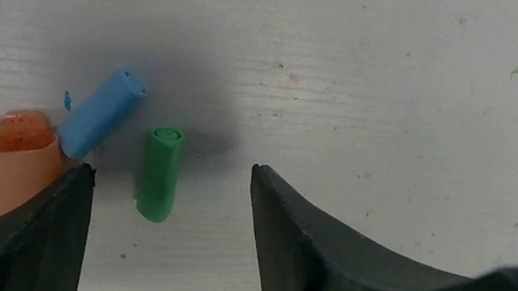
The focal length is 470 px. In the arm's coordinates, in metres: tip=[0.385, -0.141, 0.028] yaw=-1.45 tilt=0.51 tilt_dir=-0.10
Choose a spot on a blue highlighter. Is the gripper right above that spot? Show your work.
Blue highlighter: at (104, 110)
Going straight down, the gripper lands at: (172, 161)
Gap right in the picture ≈ -0.021 m
Gap up in the picture ≈ 0.019 m
Picture right, in the arm's axes = (cos(yaw), sin(yaw)) = (cos(-1.45), sin(-1.45)) = (0.121, -0.993)
Picture up, in the arm's axes = (-sin(yaw), cos(yaw)) = (0.993, 0.121)
Move = gap right × picture right + gap up × picture up = -0.021 × (0.121, -0.993) + 0.019 × (0.993, 0.121) = (0.016, 0.023) m
Goal = tip + move = (0.385, -0.141) + (0.016, 0.023) = (0.401, -0.118) m
Length of the move = √(0.016² + 0.023²) = 0.028 m
Lined up (within 0.02 m)? 0.028 ≥ 0.02, so no
